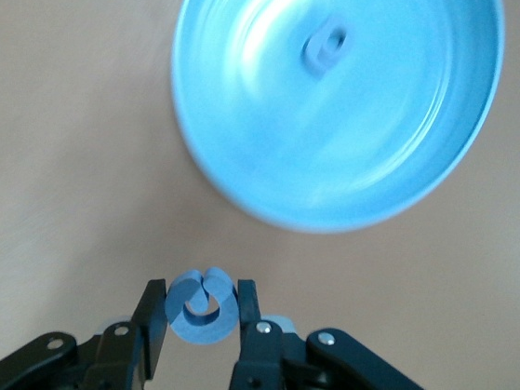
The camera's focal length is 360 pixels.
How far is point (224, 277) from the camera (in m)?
0.145
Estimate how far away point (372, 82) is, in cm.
23.2
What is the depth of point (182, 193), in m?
0.241
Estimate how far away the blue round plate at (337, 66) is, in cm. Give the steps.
True span ~ 19.4 cm
Edge pixels: (173, 87), (496, 87)
Span in the image = 496 - 173 = 323 px
Depth = focal length * true span / span in the image = 360 * 19.4 / 323 = 21.6 cm
